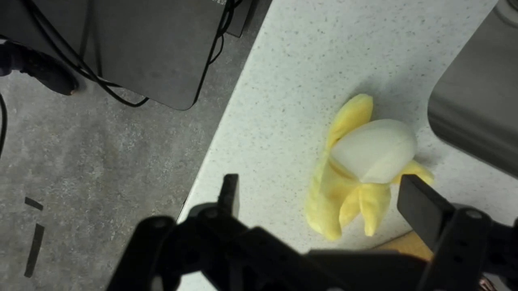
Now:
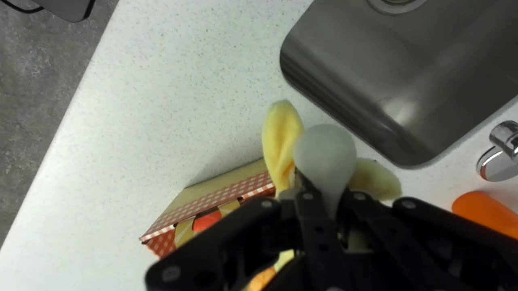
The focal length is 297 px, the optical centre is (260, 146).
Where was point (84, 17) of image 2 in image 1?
[194, 102]
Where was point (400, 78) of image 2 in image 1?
out of view
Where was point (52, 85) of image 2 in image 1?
[144, 155]
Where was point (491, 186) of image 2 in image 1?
out of view
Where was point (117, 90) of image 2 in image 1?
hidden
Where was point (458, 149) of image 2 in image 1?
out of view
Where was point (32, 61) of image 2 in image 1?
[128, 136]
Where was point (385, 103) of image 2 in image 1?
out of view
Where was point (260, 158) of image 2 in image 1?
[407, 232]
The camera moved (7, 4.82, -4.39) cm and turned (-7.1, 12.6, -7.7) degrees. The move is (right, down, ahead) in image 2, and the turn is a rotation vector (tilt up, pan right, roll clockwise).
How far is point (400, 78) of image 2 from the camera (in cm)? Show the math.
Same point in image 1: out of view, so can't triangulate
Depth ≈ 33.5 cm
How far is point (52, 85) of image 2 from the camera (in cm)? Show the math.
Same point in image 1: (144, 155)
Lens distortion: small
Without the rotation = (144, 155) rotated by (7.1, -12.6, 7.7) degrees = (61, 94)
Shift in x = 61 − 52 = 9 px, too small to triangulate
Depth ≈ 125.8 cm
